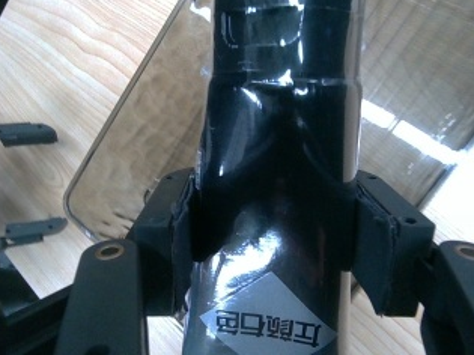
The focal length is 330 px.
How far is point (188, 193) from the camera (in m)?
0.085
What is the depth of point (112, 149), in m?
0.202
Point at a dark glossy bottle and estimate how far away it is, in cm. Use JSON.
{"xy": [273, 241], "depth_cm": 7.8}
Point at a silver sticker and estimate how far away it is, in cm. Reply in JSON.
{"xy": [261, 321], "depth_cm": 7.8}
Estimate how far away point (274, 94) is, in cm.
7.5
